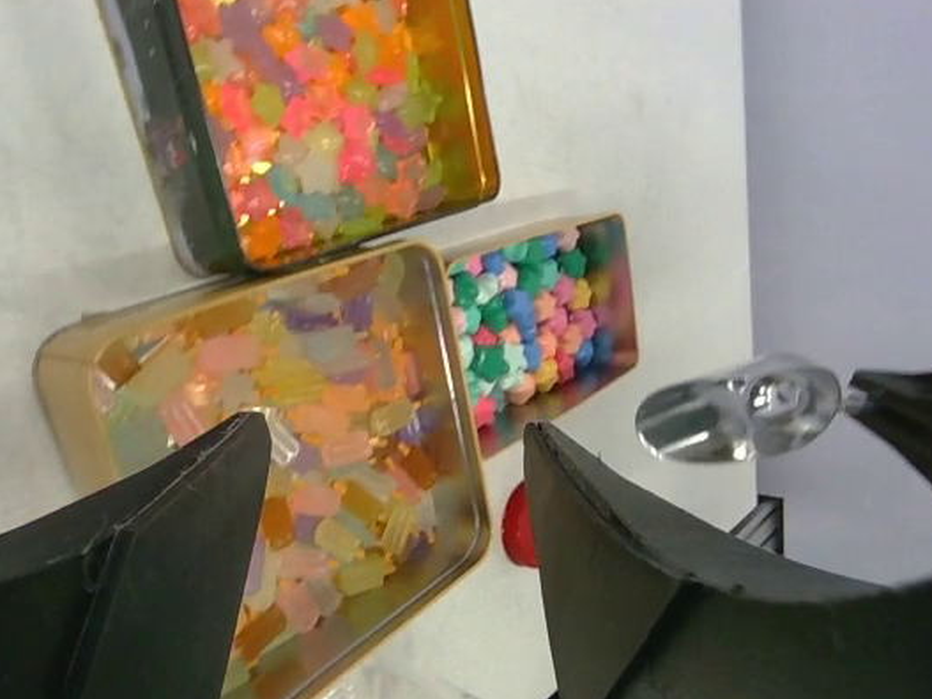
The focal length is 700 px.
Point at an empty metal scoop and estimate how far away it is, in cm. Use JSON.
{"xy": [736, 414], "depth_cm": 38.5}
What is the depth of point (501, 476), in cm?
48.1
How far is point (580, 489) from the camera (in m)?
0.102
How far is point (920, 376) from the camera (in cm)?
38.4
